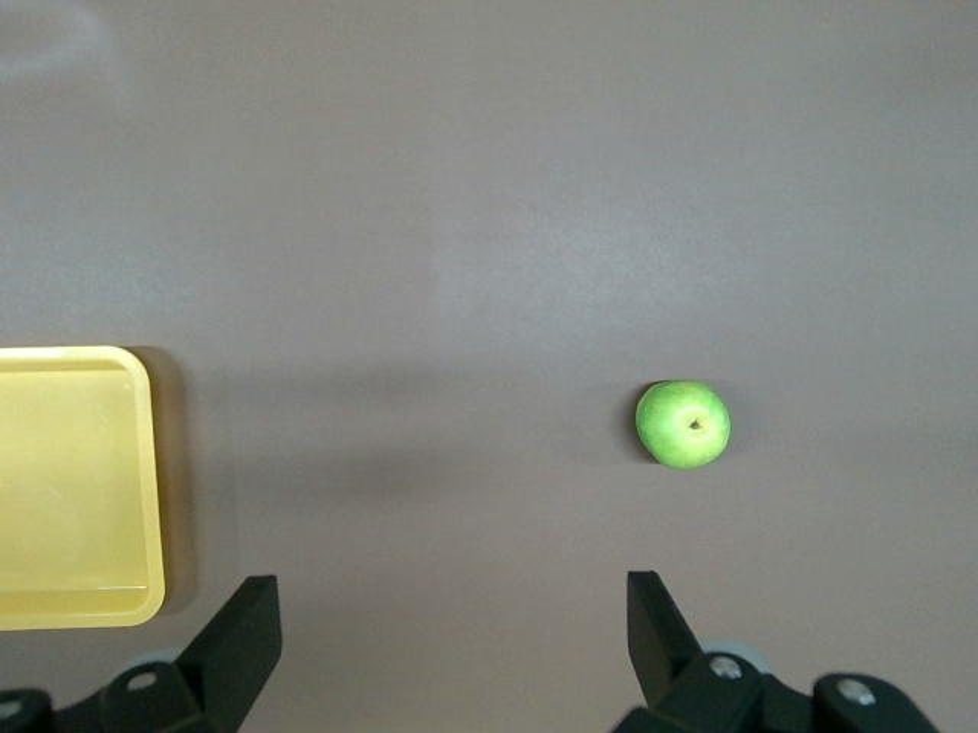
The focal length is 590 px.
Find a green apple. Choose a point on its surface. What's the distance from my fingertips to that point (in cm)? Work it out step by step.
Where the fingertips would meet: at (453, 584), depth ~ 16.4 cm
Green apple: at (680, 416), depth ~ 49.8 cm
Ahead = object depth - fingertip depth = 49.8 - 16.4 = 33.4 cm
Right of the fingertips ~ 16.9 cm
Down from the fingertips ~ -2.0 cm
Total distance = sqrt(ahead**2 + right**2 + down**2) = sqrt(33.4**2 + 16.9**2 + (-2.0)**2) = 37.5 cm
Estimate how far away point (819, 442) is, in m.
0.568
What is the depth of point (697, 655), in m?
0.112
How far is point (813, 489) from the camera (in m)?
0.572
